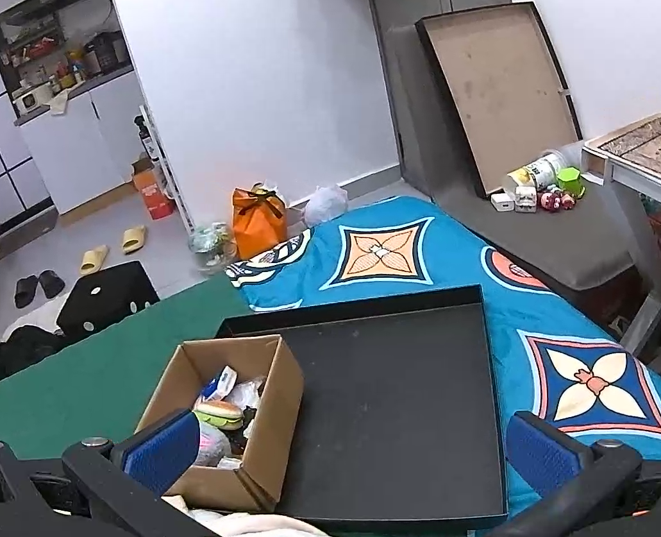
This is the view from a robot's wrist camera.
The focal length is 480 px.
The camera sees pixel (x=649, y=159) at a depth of 0.46 m.
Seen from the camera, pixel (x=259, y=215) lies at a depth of 1.68 m.
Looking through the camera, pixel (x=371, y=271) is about 0.80 m away.
